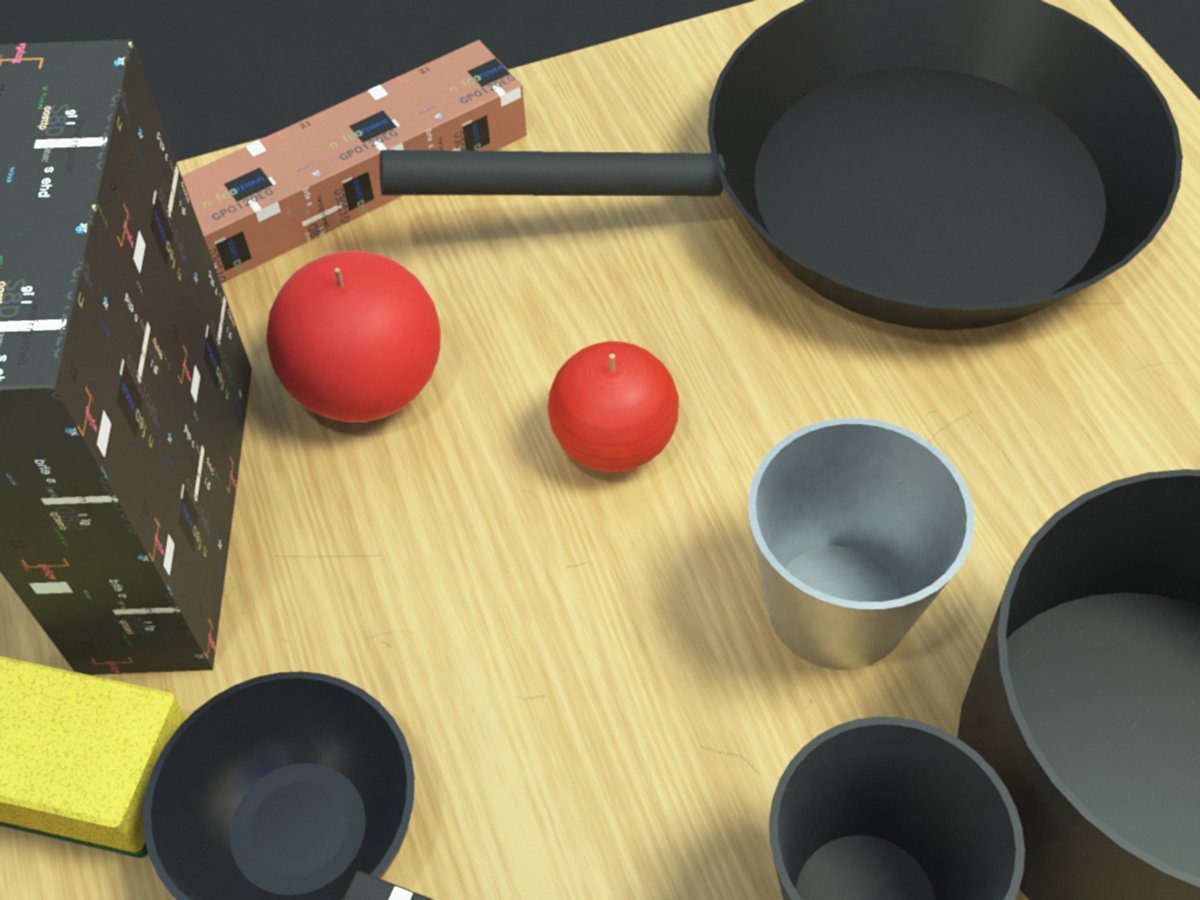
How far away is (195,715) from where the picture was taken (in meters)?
0.58

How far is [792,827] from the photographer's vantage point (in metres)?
0.54

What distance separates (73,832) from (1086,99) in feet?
2.04

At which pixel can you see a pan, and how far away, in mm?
[901,156], 791 mm

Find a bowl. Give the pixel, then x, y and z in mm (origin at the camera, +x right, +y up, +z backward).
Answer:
(279, 792), at (-132, -141, -596)

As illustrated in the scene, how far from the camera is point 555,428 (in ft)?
2.17

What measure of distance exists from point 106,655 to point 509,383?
22.7 cm

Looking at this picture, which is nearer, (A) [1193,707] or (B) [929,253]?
(A) [1193,707]

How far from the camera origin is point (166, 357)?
58.1cm

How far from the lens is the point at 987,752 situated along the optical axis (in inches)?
21.66

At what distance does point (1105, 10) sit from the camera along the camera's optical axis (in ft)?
2.82

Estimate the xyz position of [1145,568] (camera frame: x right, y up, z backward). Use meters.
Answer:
(0.234, -0.051, -0.622)

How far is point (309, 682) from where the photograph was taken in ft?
1.92

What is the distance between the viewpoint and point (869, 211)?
0.77 meters

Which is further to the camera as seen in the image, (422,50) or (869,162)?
(422,50)

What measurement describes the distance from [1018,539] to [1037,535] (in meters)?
0.11

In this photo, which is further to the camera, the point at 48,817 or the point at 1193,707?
the point at 1193,707

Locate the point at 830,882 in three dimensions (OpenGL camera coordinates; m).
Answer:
(0.091, -0.170, -0.571)

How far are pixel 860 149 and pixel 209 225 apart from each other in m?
0.35
